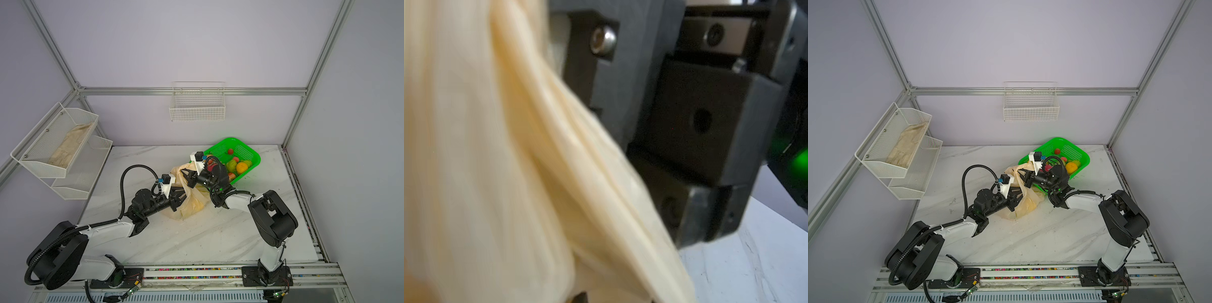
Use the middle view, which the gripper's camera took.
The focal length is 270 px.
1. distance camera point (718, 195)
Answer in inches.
Approximately 2.9in.
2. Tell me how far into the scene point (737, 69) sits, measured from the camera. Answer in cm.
Approximately 7.0cm.
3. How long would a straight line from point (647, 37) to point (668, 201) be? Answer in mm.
Approximately 42mm.
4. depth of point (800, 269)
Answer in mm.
Approximately 449mm.
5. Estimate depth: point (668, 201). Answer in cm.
Approximately 7.3cm.
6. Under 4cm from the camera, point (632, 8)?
Nope.
